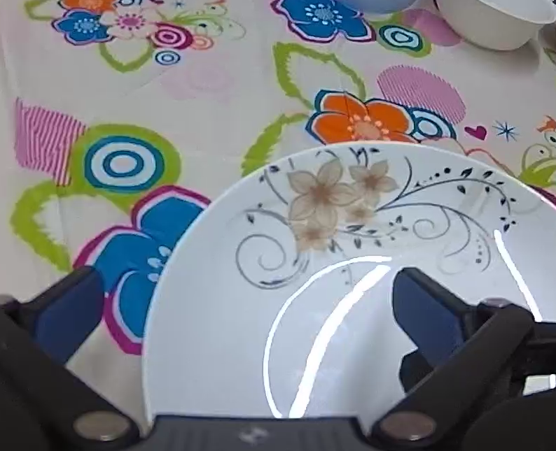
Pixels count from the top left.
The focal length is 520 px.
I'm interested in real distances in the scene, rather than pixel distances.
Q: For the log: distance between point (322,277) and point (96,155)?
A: About 12.4 centimetres.
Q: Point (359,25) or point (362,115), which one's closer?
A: The nearer one is point (362,115).
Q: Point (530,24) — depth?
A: The depth is 34.2 centimetres.
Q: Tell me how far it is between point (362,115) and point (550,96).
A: Somewhere around 18.6 centimetres.
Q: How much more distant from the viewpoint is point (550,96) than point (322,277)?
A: 16.9 centimetres more distance.
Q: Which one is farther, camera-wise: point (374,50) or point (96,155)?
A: It's point (374,50).
